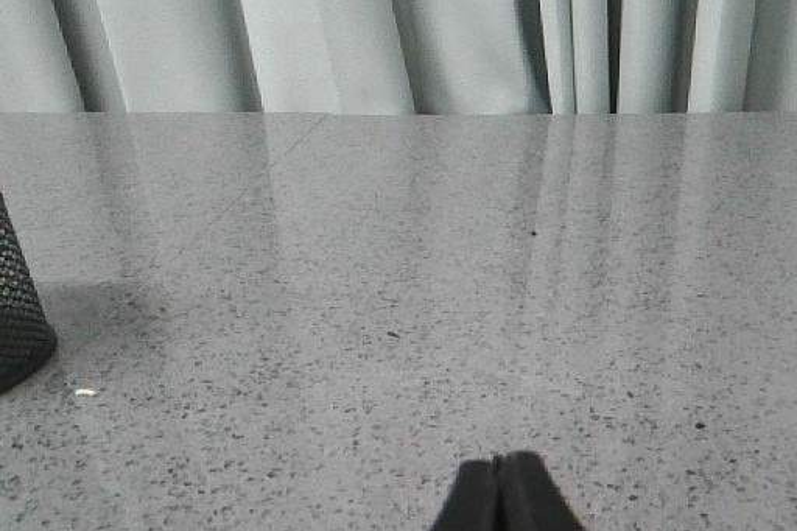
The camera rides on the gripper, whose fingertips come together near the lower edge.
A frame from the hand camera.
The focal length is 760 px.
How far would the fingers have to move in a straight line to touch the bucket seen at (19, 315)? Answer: 242 millimeters
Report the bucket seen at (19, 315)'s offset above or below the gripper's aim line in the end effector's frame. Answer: down 30 millimeters
